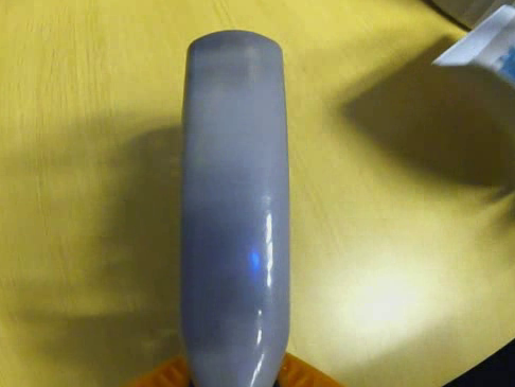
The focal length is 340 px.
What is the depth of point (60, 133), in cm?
21.7
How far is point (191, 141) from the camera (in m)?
0.114
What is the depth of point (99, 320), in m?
0.188
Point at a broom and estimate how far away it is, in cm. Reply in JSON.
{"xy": [234, 214], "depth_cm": 10.7}
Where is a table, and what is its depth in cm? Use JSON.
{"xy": [36, 182], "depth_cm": 20.9}
